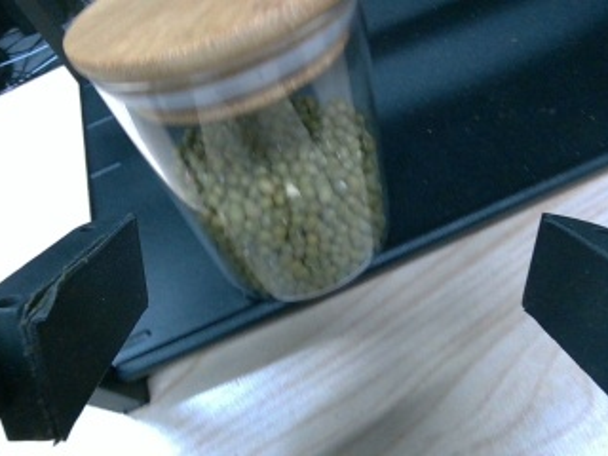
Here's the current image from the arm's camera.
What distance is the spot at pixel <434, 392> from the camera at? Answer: 7.2 inches
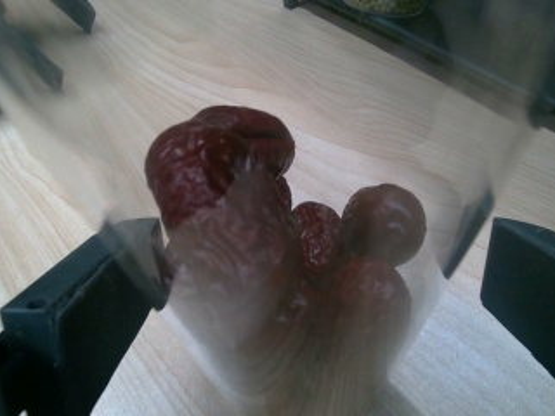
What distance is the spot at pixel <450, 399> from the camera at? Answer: 4.5 inches
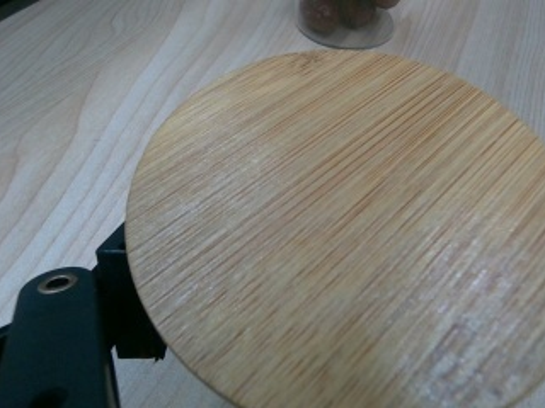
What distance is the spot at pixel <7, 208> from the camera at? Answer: 7.3 inches
